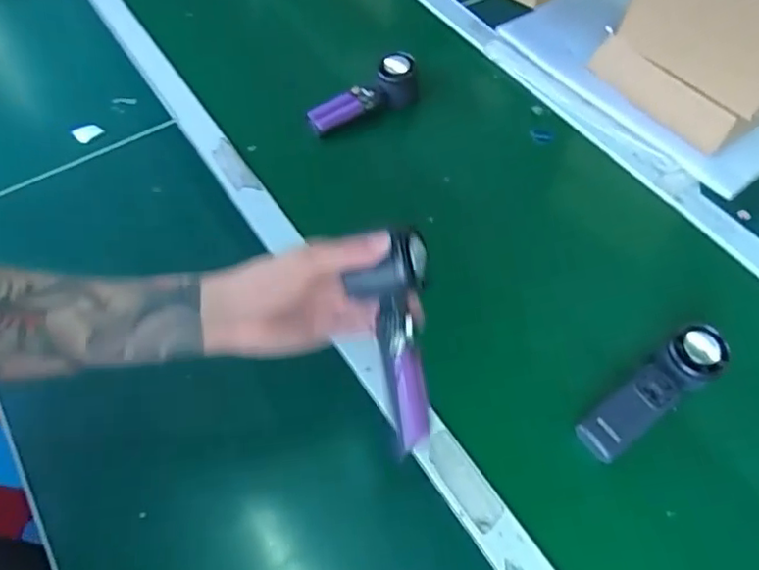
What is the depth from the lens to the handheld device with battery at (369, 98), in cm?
80.5
